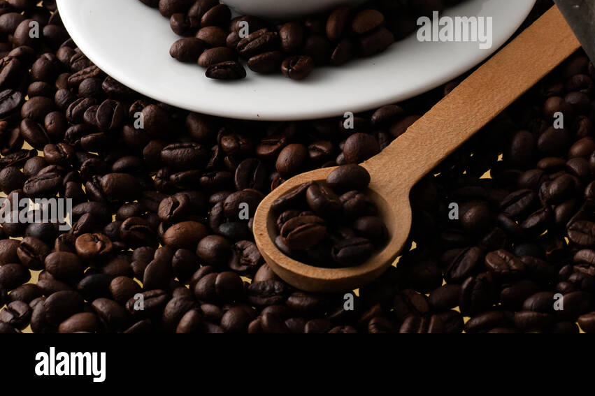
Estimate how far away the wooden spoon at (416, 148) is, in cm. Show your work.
Opposite edges: (260, 253), (580, 44)
Actual size parallel to the image plane ≈ 9.1 cm
Apparent size = √((580 - 260)² + (253 - 44)²) = 382 px
Focal length ≈ 3100 px
Depth = focal length × actual size / apparent size = 3100 × 9.1 / 382 = 73.8 cm
